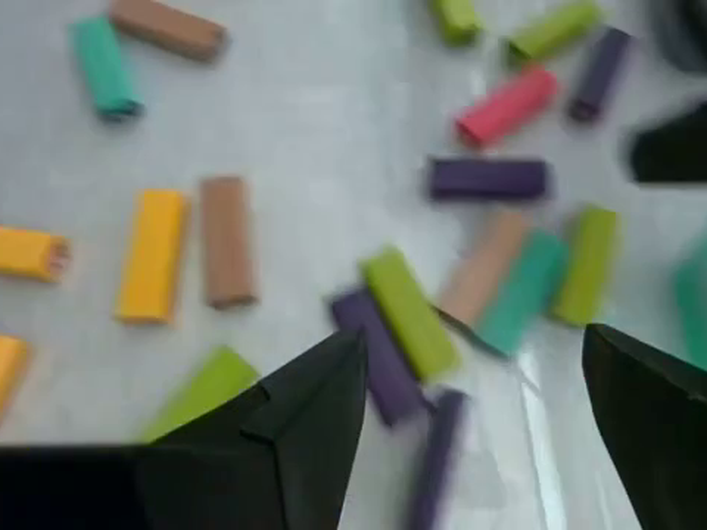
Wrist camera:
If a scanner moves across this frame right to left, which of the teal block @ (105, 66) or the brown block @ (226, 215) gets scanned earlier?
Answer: the brown block
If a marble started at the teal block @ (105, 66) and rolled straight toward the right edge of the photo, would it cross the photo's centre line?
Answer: yes
